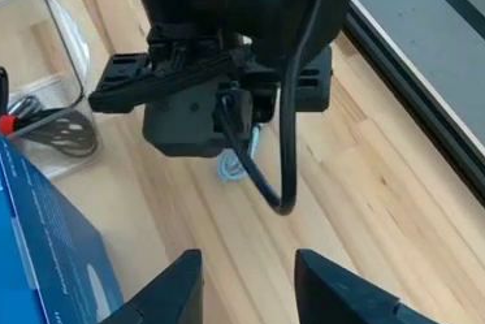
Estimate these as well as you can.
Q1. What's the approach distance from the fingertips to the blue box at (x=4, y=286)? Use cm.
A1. 6.2 centimeters ahead.

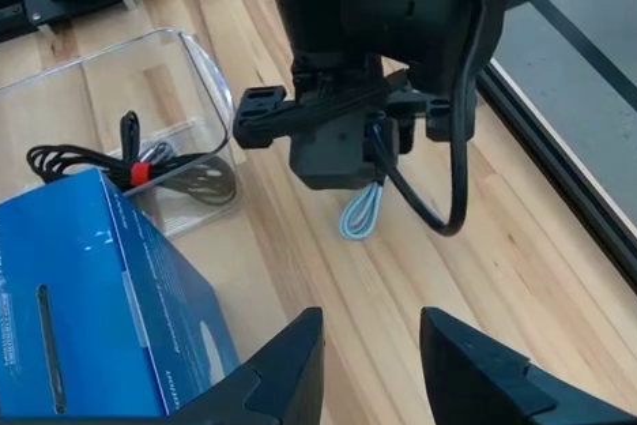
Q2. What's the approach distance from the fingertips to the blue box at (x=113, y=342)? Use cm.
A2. 6.3 centimeters ahead.

